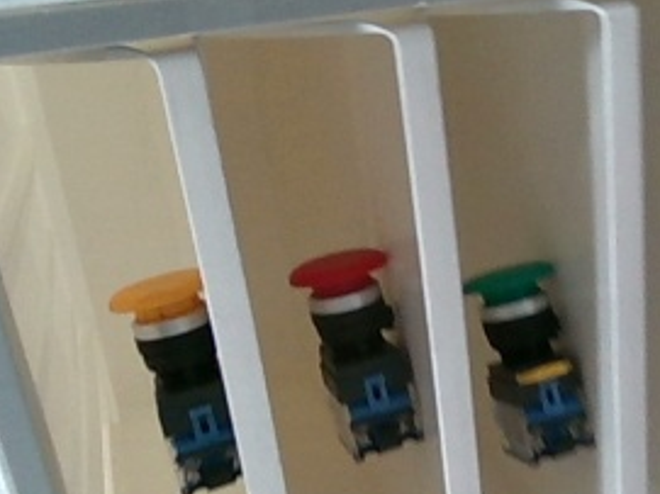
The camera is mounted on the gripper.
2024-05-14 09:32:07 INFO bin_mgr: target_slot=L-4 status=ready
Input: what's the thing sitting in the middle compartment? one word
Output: Button
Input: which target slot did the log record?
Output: The log recorded target slot L-4.
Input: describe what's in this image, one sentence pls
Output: Three mushroom-head push buttons with orange, red and green caps lie in a row on a beige surface, separated by pale dividers.
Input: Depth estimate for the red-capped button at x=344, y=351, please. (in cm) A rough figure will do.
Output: 37 centimeters.
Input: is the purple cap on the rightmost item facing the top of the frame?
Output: It's green, not purple, and yes.
